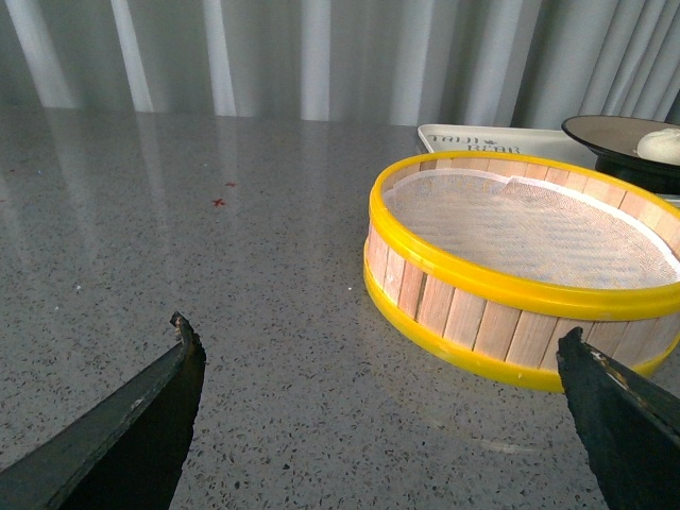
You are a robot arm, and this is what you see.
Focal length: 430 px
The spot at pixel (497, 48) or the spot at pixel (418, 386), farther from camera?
the spot at pixel (497, 48)
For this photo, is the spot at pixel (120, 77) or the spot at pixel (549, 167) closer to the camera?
the spot at pixel (549, 167)
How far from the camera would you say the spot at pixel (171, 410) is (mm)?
about 82 mm
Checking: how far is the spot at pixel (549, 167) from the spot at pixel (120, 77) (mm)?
about 665 mm
